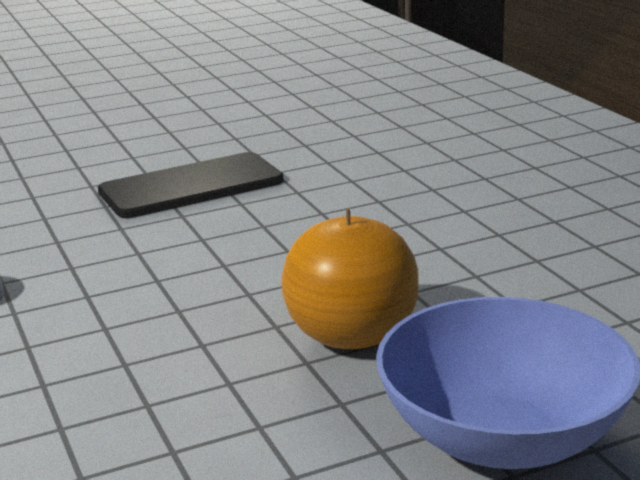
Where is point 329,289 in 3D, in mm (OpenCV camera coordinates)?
(5, 28, 627)

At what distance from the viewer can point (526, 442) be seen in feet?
1.675

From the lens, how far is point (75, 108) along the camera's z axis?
3.685 ft

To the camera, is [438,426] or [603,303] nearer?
[438,426]

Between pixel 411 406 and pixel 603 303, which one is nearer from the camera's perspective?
pixel 411 406

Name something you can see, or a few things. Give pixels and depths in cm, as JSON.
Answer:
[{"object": "phone", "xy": [188, 184], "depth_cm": 90.1}]

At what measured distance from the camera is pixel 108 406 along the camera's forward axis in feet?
2.046

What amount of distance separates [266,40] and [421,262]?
25.00 inches

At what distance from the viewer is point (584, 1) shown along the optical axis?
15.394 feet

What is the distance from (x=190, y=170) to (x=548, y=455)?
49.1 centimetres

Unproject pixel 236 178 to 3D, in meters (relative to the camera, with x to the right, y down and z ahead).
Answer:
(-0.069, -0.051, 0.909)

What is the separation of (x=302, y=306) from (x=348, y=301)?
3.0 centimetres

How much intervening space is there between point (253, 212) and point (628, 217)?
0.288 meters

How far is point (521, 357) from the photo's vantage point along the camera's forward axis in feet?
2.037

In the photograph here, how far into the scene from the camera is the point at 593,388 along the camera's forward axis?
0.588m

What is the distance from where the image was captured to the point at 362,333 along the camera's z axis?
2.092 ft

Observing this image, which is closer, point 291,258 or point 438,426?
point 438,426

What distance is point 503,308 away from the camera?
625 mm
